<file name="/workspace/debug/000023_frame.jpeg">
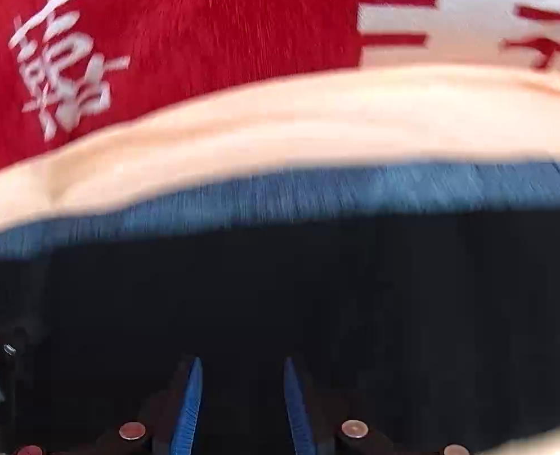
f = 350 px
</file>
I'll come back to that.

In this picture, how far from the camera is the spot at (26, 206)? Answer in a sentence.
It's 0.351 m away.

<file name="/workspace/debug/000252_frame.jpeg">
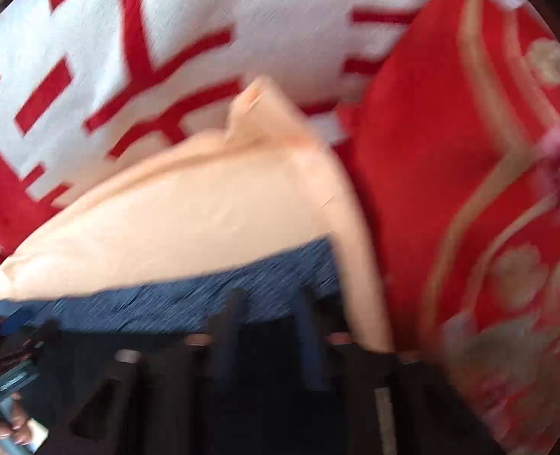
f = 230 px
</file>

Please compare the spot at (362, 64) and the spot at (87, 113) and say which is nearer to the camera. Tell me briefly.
The spot at (87, 113), by the look of it.

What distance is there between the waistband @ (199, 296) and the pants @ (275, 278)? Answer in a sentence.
It's about 0.045 m.

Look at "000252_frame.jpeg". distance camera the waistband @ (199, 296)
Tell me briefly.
Around 0.122 m.

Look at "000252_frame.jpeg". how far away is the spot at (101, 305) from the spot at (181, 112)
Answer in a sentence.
I'd say 0.148 m.

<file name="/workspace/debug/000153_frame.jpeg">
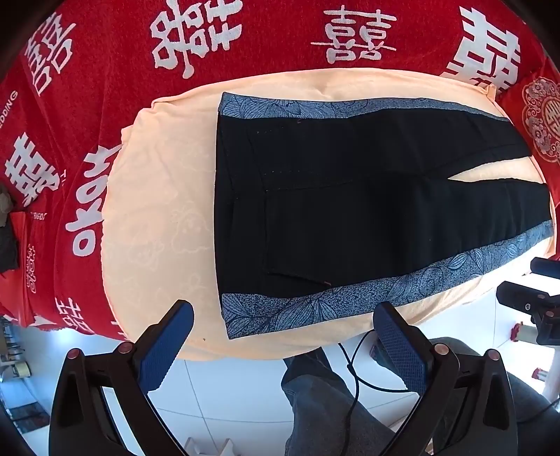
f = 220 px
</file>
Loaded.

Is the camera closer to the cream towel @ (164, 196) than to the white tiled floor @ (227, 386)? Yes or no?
Yes

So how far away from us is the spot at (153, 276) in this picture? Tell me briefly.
Maybe 0.313 m.

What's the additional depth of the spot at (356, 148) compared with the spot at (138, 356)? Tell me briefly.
0.255 m behind.

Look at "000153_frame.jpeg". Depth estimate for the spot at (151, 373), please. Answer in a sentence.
It's 0.061 m away.

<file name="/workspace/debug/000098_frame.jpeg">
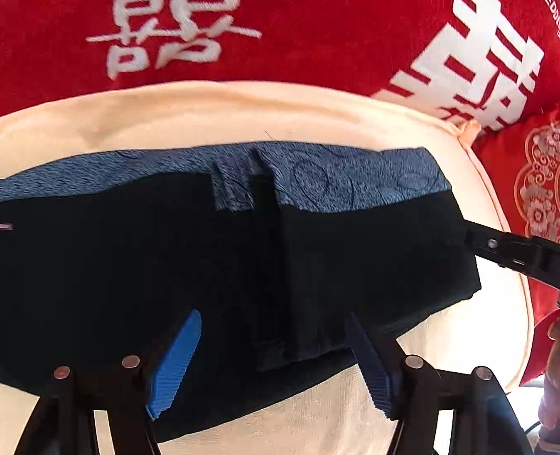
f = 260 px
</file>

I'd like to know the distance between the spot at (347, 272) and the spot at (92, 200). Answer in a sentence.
I'd say 0.208 m.

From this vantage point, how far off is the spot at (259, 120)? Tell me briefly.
Close to 0.248 m.

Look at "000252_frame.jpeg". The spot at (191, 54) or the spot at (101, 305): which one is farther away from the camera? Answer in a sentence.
The more distant is the spot at (101, 305).

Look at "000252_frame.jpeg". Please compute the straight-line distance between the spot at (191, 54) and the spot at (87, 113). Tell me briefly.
Approximately 0.073 m.

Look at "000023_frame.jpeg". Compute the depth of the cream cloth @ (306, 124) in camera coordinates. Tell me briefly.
0.253 m from the camera.

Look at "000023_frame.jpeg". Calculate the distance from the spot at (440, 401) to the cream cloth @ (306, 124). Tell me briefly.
Roughly 0.203 m in a straight line.

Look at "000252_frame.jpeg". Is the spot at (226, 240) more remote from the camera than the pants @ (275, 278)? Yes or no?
Yes

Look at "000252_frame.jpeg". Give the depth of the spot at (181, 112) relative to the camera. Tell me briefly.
0.122 m or so.

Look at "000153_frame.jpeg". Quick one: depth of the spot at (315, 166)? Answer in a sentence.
It's about 0.307 m away.

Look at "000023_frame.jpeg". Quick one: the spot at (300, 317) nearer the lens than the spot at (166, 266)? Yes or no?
Yes

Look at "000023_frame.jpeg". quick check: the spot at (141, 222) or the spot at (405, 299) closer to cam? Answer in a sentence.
The spot at (405, 299) sits closer.

